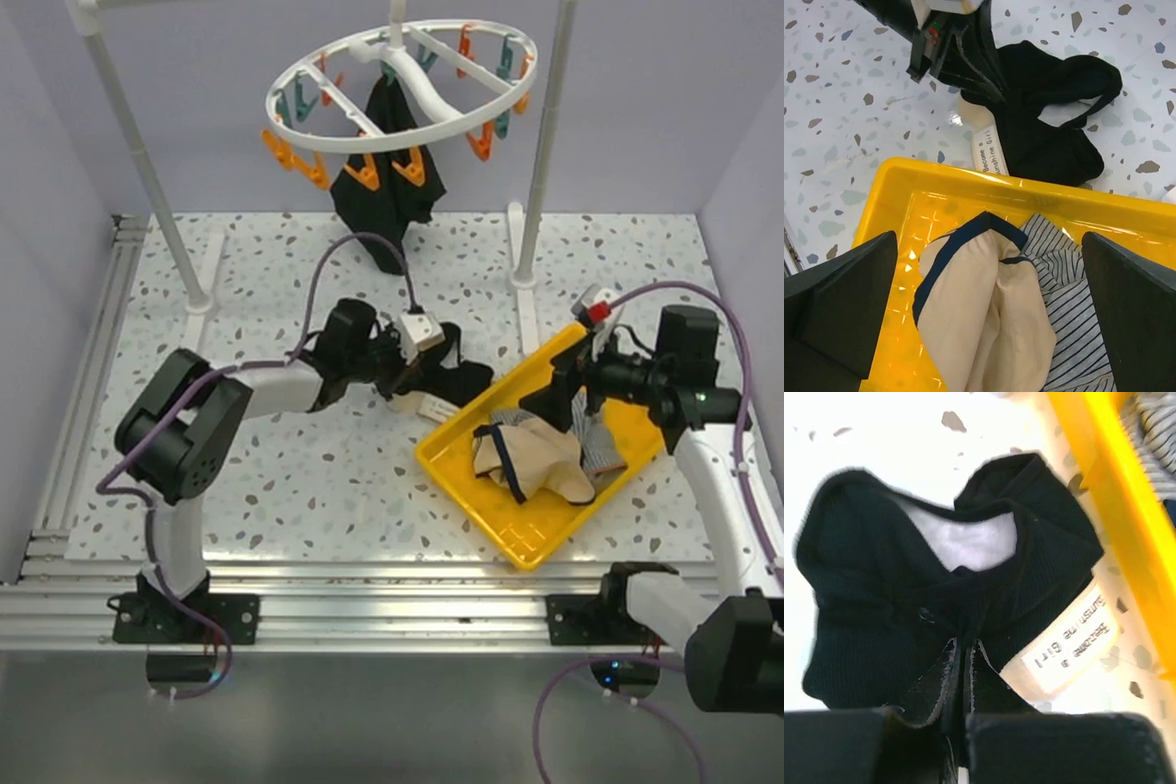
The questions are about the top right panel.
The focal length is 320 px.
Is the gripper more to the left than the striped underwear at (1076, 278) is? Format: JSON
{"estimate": true}
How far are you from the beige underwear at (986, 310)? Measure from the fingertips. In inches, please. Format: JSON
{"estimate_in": 4.2}
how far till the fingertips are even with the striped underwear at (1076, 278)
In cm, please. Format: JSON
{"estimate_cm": 4.9}
